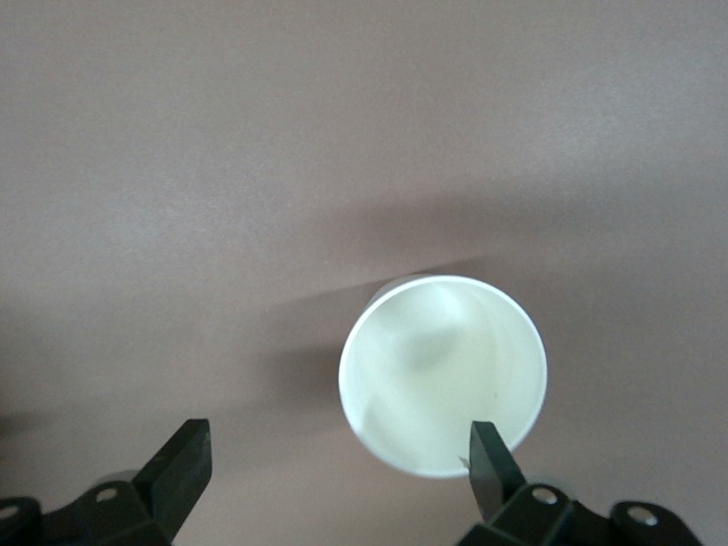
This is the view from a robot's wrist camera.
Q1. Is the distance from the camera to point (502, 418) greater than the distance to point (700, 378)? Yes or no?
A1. No.

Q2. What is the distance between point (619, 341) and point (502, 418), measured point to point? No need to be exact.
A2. 11 cm.

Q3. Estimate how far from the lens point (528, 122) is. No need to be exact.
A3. 23 cm.

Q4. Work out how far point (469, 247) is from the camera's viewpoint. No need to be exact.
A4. 24 cm.

